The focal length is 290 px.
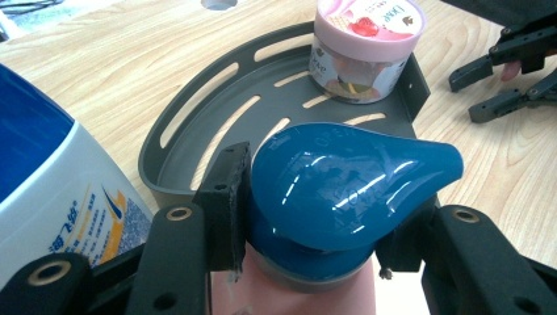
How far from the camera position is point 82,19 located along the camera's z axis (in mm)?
350

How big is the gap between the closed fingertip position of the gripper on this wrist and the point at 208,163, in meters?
0.139

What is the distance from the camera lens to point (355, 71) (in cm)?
25.2

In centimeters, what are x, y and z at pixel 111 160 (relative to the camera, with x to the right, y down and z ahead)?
(-6.6, 0.1, 11.2)

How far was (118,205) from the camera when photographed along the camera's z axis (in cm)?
10.5

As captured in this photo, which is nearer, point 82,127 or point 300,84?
point 82,127

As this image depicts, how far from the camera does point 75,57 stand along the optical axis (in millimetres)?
307

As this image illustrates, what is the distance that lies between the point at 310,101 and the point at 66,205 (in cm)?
23.6

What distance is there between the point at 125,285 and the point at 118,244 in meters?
0.045

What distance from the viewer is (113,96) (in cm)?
27.5

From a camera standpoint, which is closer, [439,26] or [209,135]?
[209,135]

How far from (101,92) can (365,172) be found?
29.2cm

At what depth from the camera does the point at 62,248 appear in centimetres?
7.5

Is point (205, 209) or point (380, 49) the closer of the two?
point (205, 209)

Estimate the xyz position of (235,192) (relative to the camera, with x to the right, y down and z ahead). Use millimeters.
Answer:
(-12, 10, 81)

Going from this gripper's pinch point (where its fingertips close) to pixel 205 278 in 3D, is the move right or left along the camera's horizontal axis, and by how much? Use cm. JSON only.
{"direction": "left", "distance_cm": 2.3}

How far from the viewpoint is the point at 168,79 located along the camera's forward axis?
0.962ft

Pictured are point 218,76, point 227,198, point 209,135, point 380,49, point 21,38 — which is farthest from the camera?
point 21,38

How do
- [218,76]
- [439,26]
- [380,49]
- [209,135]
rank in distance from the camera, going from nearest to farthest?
[380,49], [209,135], [218,76], [439,26]

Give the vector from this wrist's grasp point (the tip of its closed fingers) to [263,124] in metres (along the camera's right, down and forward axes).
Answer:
(-0.024, -0.039, 0.149)

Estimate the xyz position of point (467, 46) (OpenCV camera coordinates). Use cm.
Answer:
(23.8, -14.1, 35.8)

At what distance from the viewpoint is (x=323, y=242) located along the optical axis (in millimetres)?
66

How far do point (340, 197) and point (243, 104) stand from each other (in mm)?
224

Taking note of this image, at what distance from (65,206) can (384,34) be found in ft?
0.792

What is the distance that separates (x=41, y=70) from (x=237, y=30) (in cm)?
21.3

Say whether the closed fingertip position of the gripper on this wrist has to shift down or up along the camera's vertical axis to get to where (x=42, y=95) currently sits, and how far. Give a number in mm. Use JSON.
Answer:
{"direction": "up", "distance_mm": 24}

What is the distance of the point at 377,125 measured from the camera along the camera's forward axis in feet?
0.882
